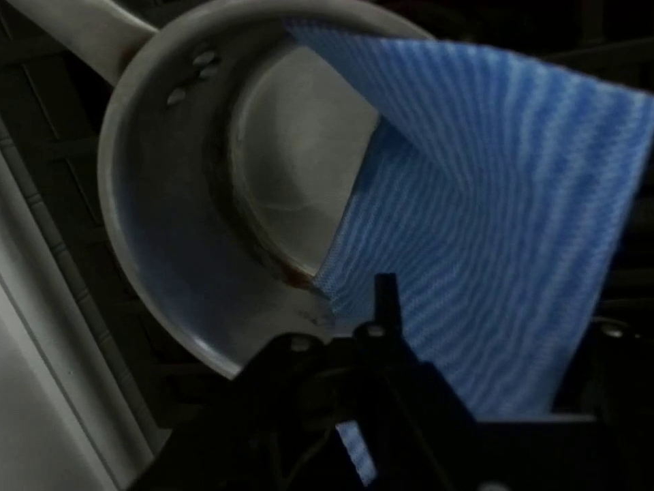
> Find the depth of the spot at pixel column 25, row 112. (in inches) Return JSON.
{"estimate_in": 11.2}
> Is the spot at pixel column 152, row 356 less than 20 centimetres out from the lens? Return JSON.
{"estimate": false}
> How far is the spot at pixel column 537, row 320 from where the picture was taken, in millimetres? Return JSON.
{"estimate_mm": 144}
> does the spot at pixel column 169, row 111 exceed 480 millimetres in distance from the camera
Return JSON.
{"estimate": false}
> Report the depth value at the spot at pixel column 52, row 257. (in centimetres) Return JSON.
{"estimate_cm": 41.1}
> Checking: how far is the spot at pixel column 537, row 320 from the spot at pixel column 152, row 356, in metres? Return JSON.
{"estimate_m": 0.273}
